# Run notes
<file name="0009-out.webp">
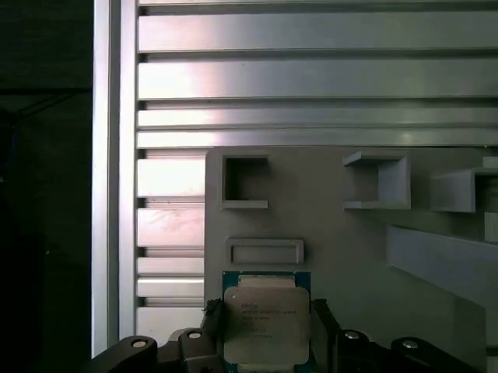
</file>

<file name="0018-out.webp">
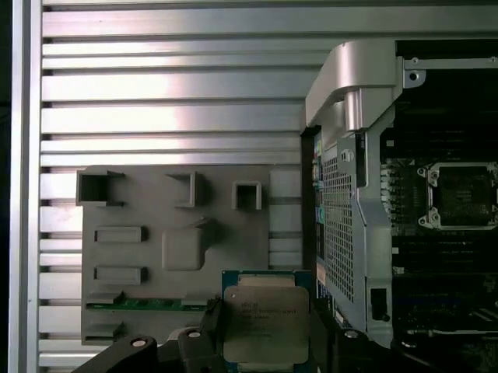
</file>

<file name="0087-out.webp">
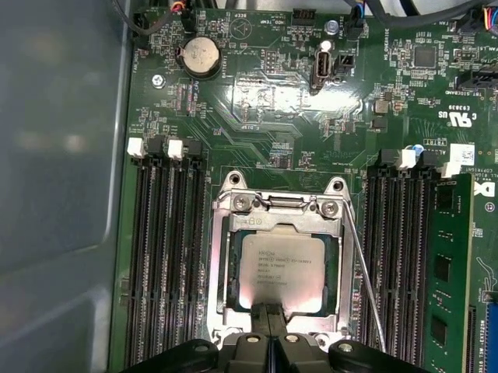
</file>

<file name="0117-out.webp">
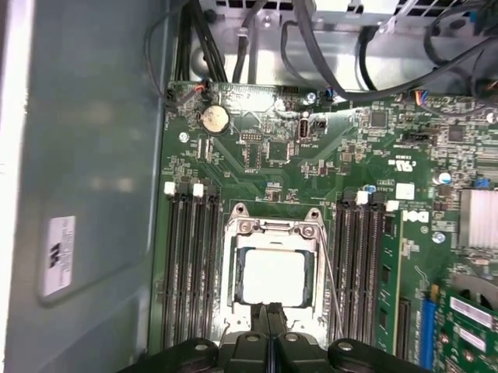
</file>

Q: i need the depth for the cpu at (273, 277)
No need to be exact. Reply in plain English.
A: The depth is 222mm.
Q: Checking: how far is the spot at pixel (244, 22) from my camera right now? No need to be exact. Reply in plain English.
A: About 246mm.
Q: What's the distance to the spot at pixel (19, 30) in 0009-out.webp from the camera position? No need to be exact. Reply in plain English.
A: It's roughly 1140mm from the lens.
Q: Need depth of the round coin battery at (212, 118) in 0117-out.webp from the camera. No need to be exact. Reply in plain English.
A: Somewhere near 230mm.
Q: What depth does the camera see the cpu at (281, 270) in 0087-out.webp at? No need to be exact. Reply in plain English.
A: 159mm, roughly.
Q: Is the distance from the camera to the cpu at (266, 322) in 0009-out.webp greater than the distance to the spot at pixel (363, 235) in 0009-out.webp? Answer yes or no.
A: No.
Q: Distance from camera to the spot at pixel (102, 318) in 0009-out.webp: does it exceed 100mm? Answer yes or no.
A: Yes.
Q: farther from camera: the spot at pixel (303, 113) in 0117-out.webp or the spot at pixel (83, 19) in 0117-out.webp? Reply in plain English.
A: Probably the spot at pixel (303, 113) in 0117-out.webp.
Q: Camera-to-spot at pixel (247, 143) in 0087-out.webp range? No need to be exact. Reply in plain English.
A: That's 170mm.
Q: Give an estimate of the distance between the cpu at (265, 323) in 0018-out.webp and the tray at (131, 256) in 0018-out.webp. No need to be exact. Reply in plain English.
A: It's about 252mm.
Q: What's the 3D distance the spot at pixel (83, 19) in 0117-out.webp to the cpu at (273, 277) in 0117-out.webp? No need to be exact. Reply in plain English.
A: They're about 186mm apart.
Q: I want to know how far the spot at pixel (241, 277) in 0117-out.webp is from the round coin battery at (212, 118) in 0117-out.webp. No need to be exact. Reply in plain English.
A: Roughly 120mm in a straight line.
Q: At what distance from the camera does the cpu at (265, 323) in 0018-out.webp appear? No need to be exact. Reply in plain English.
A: 151mm.
